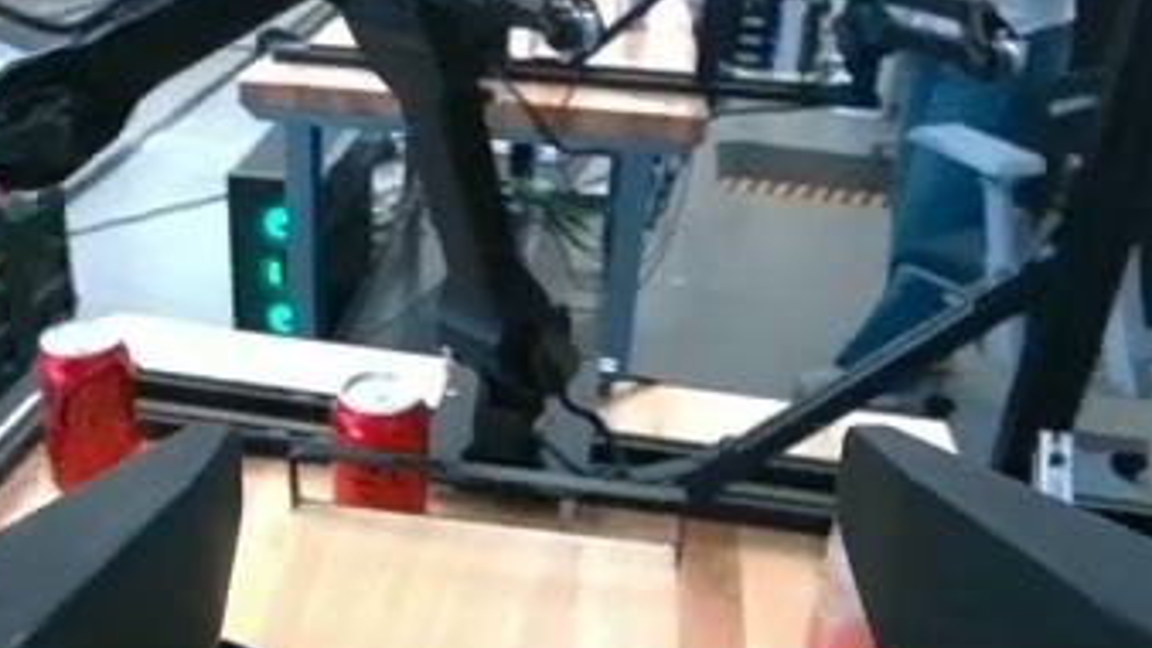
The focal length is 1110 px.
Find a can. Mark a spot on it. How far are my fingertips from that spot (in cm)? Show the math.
Where the fingertips would meet: at (555, 479), depth ~ 11.0 cm
Can: at (86, 366), depth ~ 77.2 cm
Ahead = object depth - fingertip depth = 77.2 - 11.0 = 66.2 cm
Right of the fingertips ~ -26.7 cm
Down from the fingertips ~ 3.7 cm
Total distance = sqrt(ahead**2 + right**2 + down**2) = sqrt(66.2**2 + (-26.7)**2 + 3.7**2) = 71.5 cm
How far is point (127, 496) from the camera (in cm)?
8.6
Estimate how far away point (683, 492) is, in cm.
81.6
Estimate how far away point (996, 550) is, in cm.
8.1
